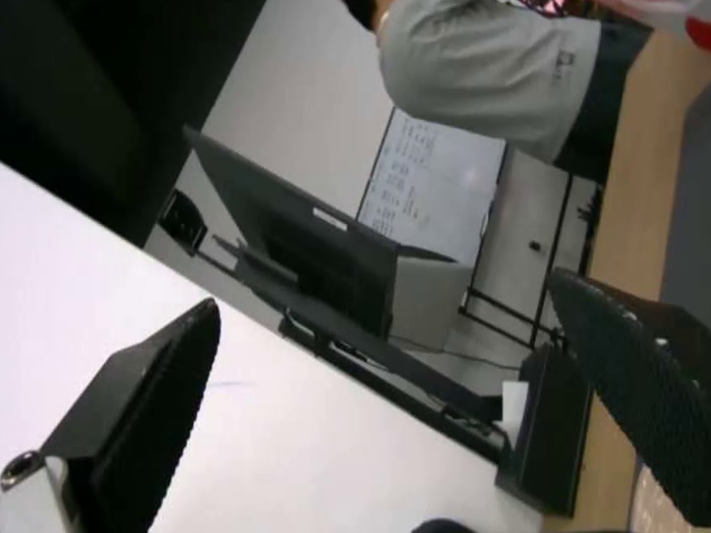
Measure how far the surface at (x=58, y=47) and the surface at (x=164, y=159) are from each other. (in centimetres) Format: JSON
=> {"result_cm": 92.4}
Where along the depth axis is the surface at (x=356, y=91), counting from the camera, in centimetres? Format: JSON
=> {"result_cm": 330.4}
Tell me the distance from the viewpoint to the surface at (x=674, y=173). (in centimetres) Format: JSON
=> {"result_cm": 65.4}
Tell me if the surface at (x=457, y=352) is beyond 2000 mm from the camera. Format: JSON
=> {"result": true}
